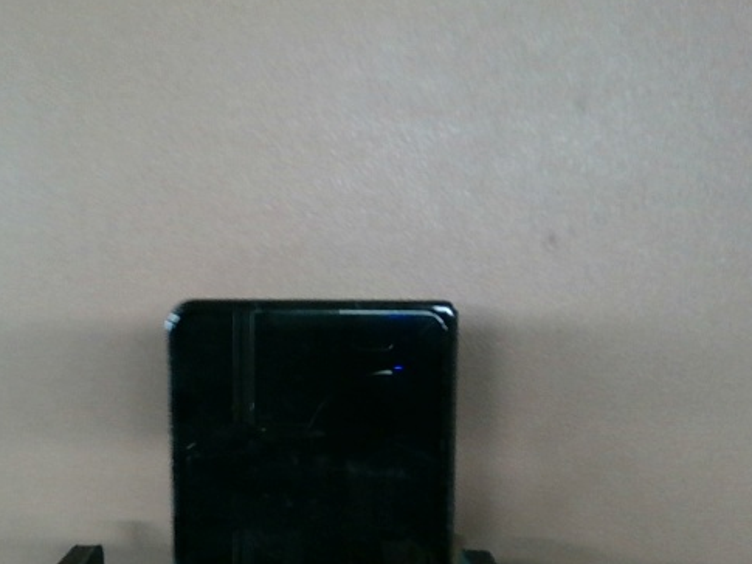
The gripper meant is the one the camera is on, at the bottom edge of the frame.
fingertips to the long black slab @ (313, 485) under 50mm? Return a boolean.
true
